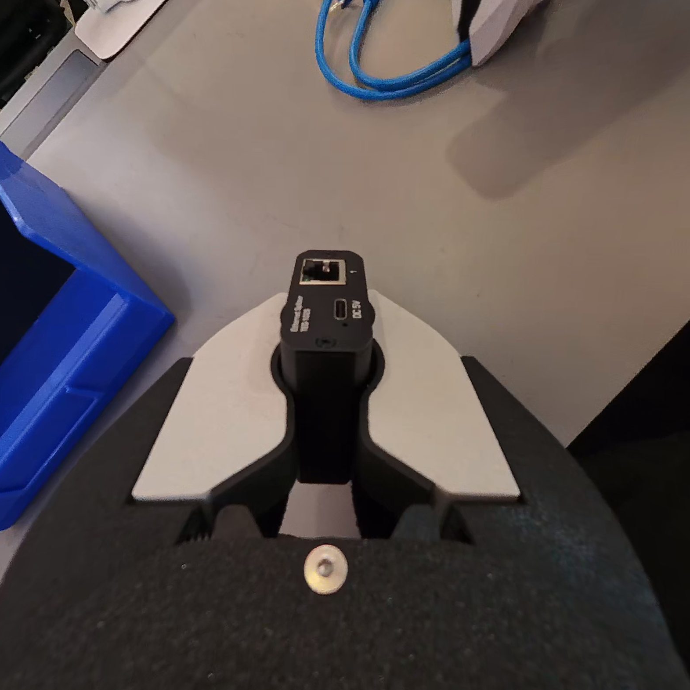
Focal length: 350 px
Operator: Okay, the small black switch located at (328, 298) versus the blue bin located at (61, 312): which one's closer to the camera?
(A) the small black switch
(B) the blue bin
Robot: A
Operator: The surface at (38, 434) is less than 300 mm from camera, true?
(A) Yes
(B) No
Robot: A
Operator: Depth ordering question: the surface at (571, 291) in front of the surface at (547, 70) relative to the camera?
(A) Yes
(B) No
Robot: A
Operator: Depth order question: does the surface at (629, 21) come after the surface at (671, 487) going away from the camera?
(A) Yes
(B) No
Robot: A
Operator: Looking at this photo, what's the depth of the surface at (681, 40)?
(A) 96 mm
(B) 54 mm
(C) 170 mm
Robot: C
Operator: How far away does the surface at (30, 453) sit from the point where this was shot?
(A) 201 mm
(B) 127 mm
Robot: A
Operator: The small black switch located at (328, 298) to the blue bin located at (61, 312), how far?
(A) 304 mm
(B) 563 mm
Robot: A
